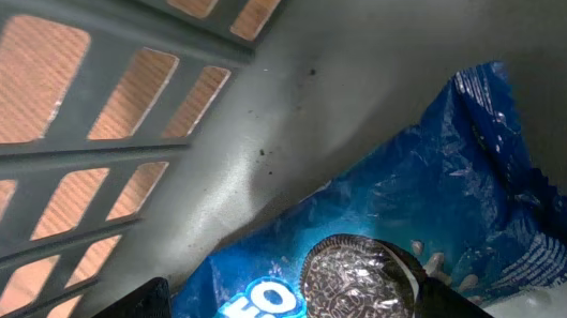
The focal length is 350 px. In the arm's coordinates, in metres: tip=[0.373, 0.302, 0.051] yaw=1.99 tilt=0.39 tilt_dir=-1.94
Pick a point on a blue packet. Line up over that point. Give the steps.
Blue packet: pixel (445, 195)
Spot straight below the gripper: (299, 280)
Offset right in the image ≈ 0.039 m
Offset up in the image ≈ 0.030 m
Image right, in the arm's axes = (cos(yaw), sin(yaw)) = (cos(1.99), sin(1.99)) = (-0.407, 0.913)
Image up, in the arm's axes = (-sin(yaw), cos(yaw)) = (-0.913, -0.407)
Move = offset right · image right + offset up · image up = 0.039 · (-0.407, 0.913) + 0.030 · (-0.913, -0.407) = (-0.043, 0.023) m
New position = tip + move = (0.373, 0.302) + (-0.043, 0.023) = (0.330, 0.325) m
Length of the move = √((-0.043)² + 0.023²) = 0.049 m
Already lined up (within 0.02 m)? 0.049 ≥ 0.02, so no
